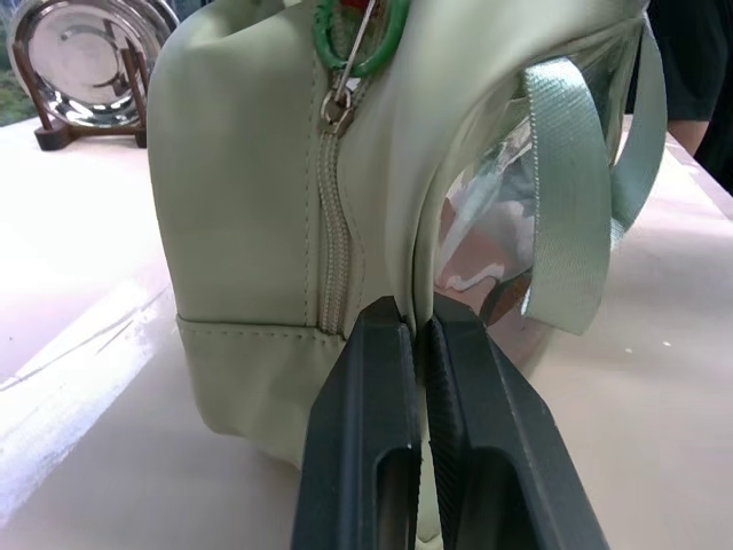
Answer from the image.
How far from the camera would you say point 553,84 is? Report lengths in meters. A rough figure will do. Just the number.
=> 0.09
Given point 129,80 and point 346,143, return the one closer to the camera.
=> point 346,143
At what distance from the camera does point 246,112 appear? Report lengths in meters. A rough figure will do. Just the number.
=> 0.11
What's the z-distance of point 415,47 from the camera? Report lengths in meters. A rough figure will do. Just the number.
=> 0.08
